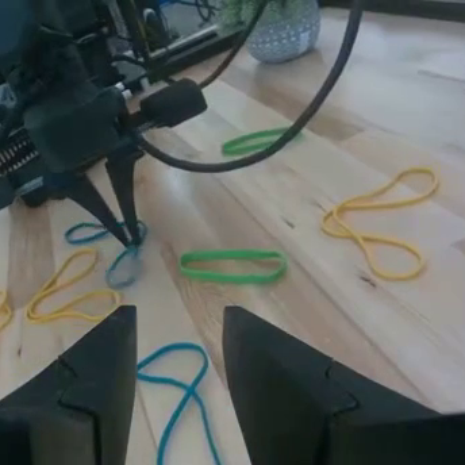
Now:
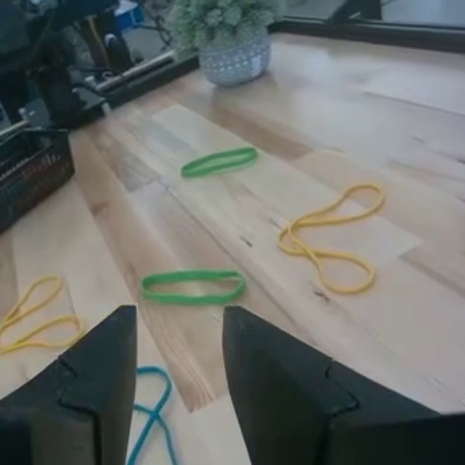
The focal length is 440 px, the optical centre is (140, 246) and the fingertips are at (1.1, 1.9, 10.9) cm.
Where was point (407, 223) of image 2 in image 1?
[463, 210]
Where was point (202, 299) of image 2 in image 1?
[241, 278]
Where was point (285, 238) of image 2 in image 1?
[330, 221]
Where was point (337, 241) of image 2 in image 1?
[386, 226]
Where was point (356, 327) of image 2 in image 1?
[404, 314]
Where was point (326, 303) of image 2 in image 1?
[372, 288]
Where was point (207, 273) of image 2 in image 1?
[247, 253]
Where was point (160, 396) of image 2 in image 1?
[197, 372]
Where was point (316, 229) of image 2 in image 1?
[364, 212]
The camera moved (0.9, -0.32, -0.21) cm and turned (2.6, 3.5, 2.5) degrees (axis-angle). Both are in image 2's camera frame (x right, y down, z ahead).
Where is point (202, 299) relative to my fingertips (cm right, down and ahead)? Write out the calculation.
Same point in image 1: (241, 278)
Lens distortion: small, but the point shifts too little to triangulate reliably
Depth ≈ 29.3 cm
Right of the camera = (x - centre x) * depth / focal length = (202 - 140) * 29.3 / 440 = 4.1 cm
Down from the camera = (y - centre y) * depth / focal length = (299 - 246) * 29.3 / 440 = 3.5 cm
Offset = (right, down, depth) - fingertips = (4.1, 3.5, 29.3) - (1.1, 1.9, 10.9) = (3.0, 1.6, 18.4) cm
If I closed now, would that point be between the fingertips? no
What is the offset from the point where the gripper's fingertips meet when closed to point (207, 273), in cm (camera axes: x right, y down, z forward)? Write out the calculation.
Same point in image 1: (247, 253)
Lens distortion: small
With the camera's turn undone = (247, 253) rotated by (-2.6, -3.5, -2.5) degrees = (220, 269)
Disparity in x = 220 - 207 = 13 px
Pixels from centre = 220 - 140 = 80 px
Depth = (focal length * move right - pixels from centre * move ahead) / disparity = (440 * 0.9 - 80 * (-0.21)) / 13 = (396 - (-16.8)) / 13 = 412.8 / 13 = 31.8 cm
Right of the camera = (x - centre x) * depth / focal length = (207 - 140) * 31.8 / 440 = 4.8 cm
Down from the camera = (y - centre y) * depth / focal length = (273 - 246) * 31.8 / 440 = 2.0 cm
Offset = (right, down, depth) - fingertips = (4.8, 2.0, 31.8) - (1.1, 1.9, 10.9) = (3.7, 0.1, 20.9) cm
If I closed now, would that point be between the fingertips? no
